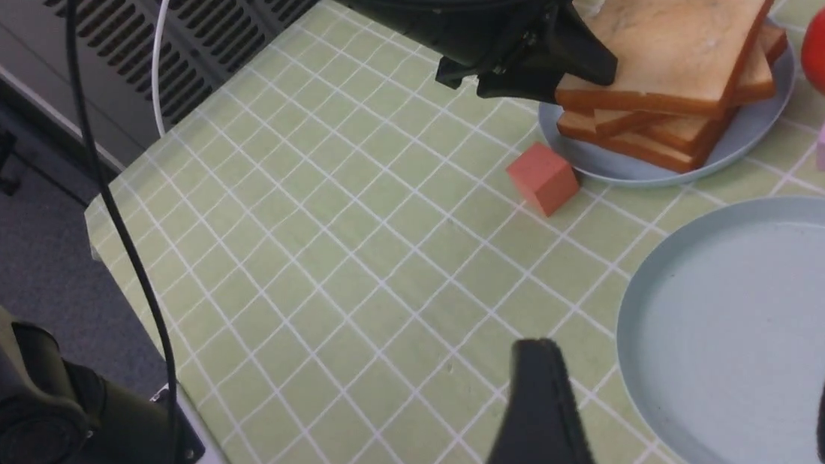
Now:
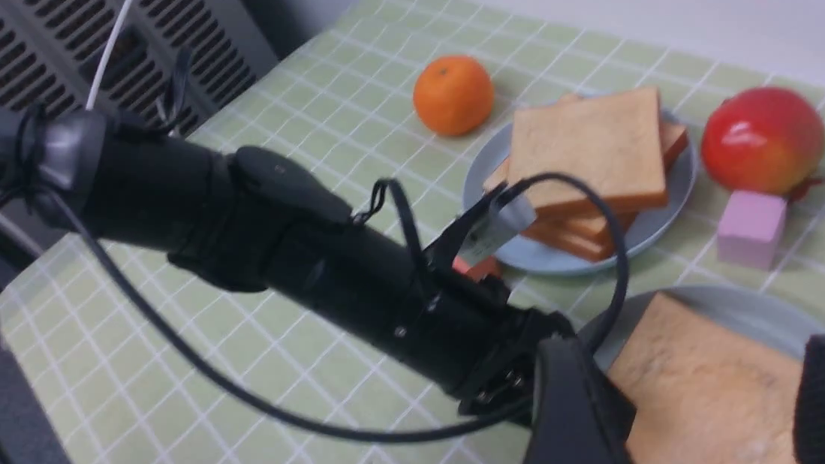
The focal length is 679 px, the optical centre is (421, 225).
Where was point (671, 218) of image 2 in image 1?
[767, 126]
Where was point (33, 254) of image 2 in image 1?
[115, 169]
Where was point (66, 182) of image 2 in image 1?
moved
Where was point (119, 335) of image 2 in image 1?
[203, 245]
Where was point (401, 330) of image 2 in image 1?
moved
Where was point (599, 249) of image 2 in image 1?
[689, 159]
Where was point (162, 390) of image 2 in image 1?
[247, 296]
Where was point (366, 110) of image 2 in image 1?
hidden
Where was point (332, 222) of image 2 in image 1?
moved
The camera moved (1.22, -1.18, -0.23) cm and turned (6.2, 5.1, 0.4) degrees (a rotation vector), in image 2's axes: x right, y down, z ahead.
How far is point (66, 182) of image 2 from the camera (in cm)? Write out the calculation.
Same point in image 1: it moved, so can't triangulate
Estimated depth ≈ 30.6 cm
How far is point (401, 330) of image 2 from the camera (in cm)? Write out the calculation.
Same point in image 1: it moved, so can't triangulate
Estimated depth ≈ 36.5 cm
